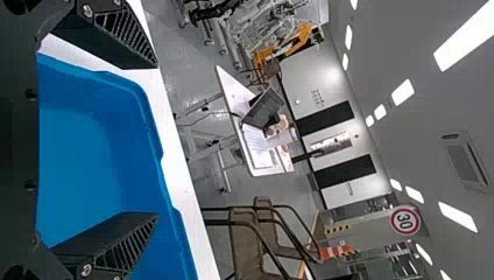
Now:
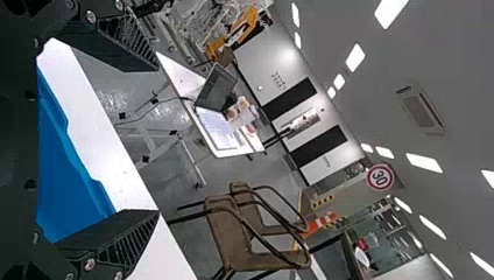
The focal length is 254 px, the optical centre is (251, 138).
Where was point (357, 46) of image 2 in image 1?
[407, 81]
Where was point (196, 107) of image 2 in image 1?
[242, 124]
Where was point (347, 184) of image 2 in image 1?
[367, 218]
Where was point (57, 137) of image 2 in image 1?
[155, 167]
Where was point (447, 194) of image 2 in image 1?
[479, 257]
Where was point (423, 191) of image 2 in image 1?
[450, 246]
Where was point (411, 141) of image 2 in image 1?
[447, 191]
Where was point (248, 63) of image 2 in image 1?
[291, 76]
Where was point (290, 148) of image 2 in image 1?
[315, 168]
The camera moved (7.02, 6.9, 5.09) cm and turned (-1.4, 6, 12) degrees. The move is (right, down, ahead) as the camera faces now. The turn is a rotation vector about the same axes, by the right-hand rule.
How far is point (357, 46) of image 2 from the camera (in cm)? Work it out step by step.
In image 1: (407, 81)
Lens distortion: small
Without the rotation = (407, 81) rotated by (1.4, -6, -12) degrees = (359, 51)
Disparity in y = 51 − 46 = 5 px, too small to triangulate
Estimated depth ≈ 460.5 cm
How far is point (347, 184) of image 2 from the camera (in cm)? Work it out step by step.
In image 1: (367, 218)
Lens distortion: small
Without the rotation = (367, 218) rotated by (1.4, -6, -12) degrees = (348, 186)
Disparity in y = 186 − 184 = 2 px, too small to triangulate
Estimated depth ≈ 778.5 cm
